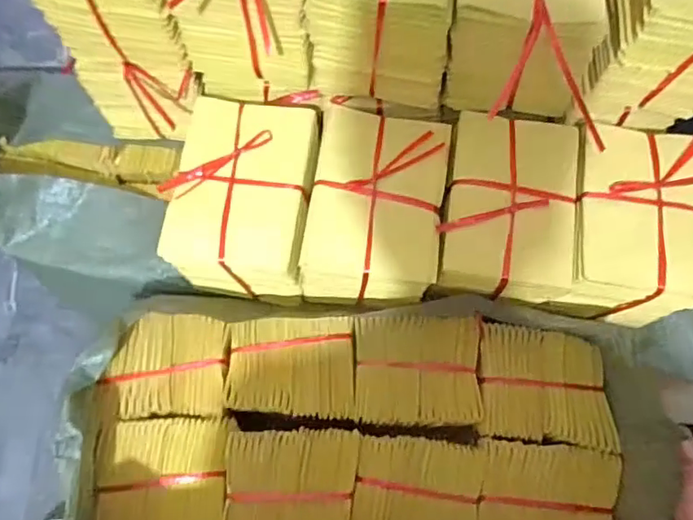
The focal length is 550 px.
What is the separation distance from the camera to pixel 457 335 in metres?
0.605

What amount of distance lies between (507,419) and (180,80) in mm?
484

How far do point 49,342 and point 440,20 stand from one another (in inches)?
52.62

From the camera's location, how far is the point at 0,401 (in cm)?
136.2

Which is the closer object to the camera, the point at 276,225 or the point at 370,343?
the point at 276,225

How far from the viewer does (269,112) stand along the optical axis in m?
0.531

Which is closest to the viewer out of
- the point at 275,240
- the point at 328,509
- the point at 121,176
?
the point at 275,240

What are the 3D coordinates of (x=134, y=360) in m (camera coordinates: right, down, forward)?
(-0.226, 0.108, 0.597)

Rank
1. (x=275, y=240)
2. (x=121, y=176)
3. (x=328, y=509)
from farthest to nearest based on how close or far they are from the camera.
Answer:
(x=121, y=176) → (x=328, y=509) → (x=275, y=240)

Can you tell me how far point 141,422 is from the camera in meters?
0.579

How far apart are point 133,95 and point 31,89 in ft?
0.551

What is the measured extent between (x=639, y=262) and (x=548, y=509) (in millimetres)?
254

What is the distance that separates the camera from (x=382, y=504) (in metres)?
0.562

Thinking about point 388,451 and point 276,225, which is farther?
point 388,451

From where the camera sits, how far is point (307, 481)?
1.872 ft

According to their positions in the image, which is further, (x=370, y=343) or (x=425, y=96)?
(x=370, y=343)

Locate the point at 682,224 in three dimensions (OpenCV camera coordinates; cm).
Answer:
(30.0, -3.2, 48.2)

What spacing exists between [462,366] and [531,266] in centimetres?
15.3

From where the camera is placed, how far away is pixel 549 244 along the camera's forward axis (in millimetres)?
494

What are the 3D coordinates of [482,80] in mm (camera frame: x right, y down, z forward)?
(128, -169, 511)

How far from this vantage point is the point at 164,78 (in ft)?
1.814

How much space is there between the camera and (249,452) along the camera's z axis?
580 mm

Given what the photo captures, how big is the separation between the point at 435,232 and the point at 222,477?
330mm
